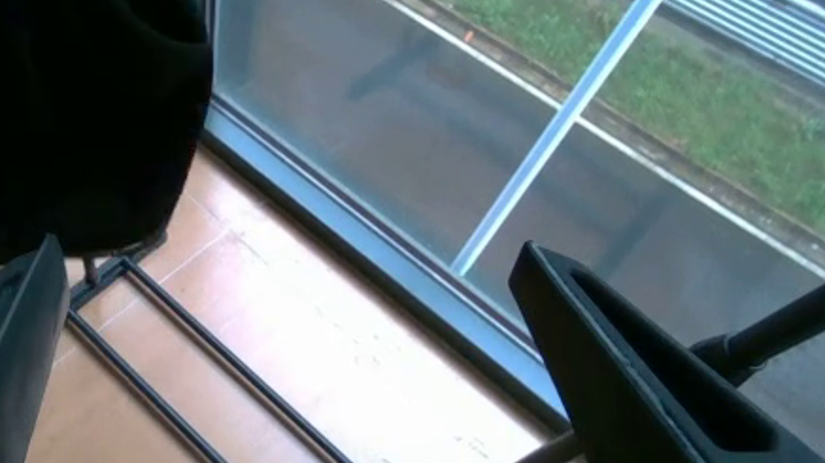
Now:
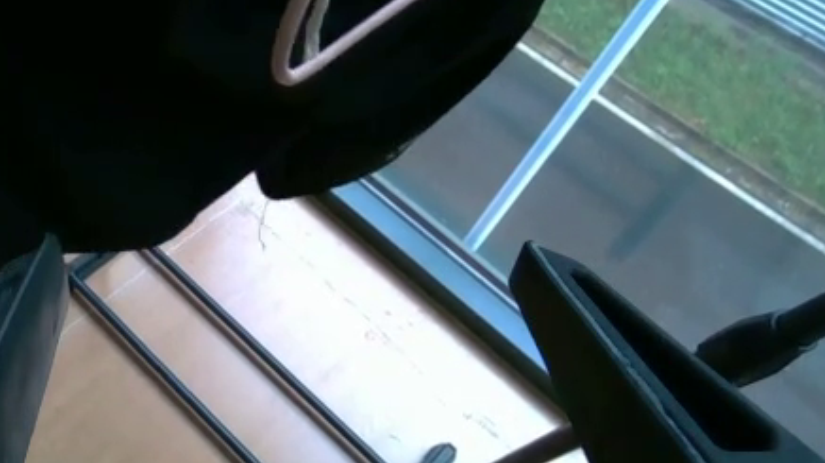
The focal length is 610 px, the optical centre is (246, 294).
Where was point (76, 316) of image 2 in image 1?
[70, 346]
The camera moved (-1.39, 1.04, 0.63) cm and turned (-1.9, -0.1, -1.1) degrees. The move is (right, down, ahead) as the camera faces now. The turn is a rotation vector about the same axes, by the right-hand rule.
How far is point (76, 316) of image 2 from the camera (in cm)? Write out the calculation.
In image 1: (70, 346)
Lens distortion: small
Corrected for the turn = (70, 346) rotated by (1.9, 0.1, 1.1) degrees = (71, 322)
Parallax in y = 322 − 316 = 6 px, too small to triangulate
Depth ≈ 125.2 cm
